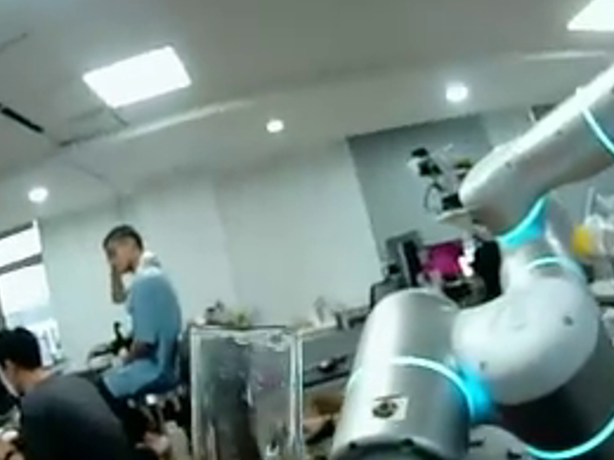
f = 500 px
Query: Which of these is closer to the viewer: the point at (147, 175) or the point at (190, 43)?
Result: the point at (190, 43)
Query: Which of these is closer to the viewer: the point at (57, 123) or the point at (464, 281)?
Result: the point at (57, 123)
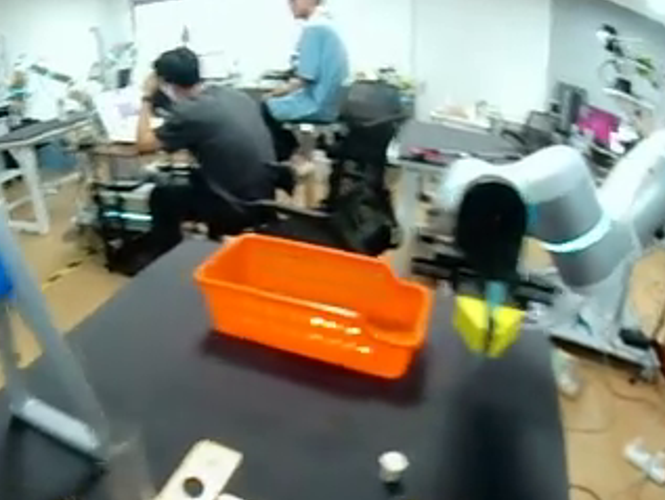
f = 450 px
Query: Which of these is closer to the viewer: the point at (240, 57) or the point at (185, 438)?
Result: the point at (185, 438)
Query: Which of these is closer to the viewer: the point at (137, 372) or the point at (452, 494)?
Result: the point at (452, 494)
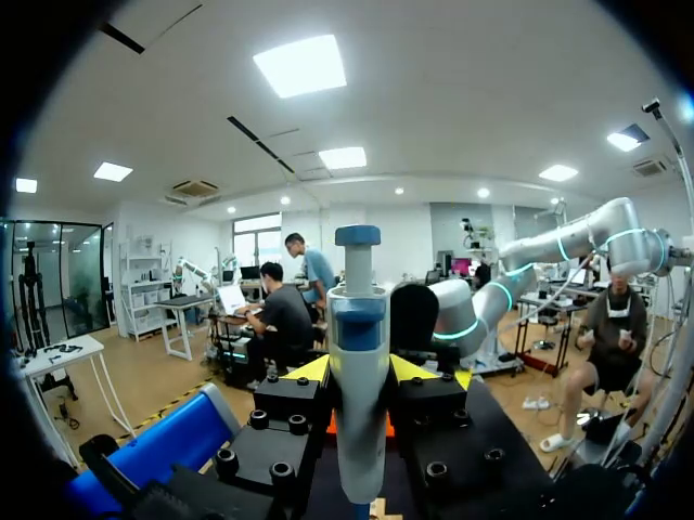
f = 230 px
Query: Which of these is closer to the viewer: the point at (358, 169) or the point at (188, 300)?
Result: the point at (188, 300)
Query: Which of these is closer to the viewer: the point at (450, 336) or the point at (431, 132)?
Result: the point at (450, 336)
